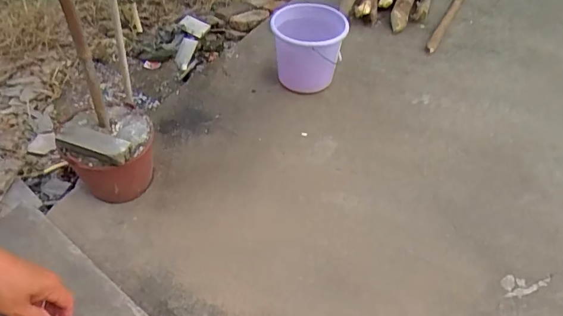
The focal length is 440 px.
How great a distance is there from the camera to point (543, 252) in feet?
4.677

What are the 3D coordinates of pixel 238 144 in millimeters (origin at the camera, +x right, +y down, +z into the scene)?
(-162, -51, 1671)

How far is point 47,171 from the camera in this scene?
1.651 m

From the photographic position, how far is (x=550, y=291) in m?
1.349

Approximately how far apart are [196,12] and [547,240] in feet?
6.245

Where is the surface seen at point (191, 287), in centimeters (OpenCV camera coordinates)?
(-27.9, 40.3, 136.4)

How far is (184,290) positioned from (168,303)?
6.0 centimetres

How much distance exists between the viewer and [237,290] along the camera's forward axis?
4.469 ft

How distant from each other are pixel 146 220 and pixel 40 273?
1015 millimetres

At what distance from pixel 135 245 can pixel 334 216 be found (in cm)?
67.2

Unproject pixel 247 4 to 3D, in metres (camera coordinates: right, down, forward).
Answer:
(-0.171, -0.767, 2.186)

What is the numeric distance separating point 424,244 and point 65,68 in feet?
5.608

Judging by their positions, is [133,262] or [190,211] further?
[190,211]

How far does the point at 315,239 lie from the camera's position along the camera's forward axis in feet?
4.964

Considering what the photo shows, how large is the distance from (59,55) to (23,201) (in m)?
0.827

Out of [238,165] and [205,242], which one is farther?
[238,165]

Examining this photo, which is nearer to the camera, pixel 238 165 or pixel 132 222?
pixel 132 222

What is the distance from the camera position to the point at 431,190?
1579 millimetres

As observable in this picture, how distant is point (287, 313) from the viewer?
131.8 centimetres

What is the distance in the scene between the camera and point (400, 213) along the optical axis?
152.2cm

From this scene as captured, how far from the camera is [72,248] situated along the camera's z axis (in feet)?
4.320

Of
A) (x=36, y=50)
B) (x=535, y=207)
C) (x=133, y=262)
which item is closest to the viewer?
(x=133, y=262)

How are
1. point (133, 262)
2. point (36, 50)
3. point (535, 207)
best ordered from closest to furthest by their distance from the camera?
point (133, 262), point (535, 207), point (36, 50)
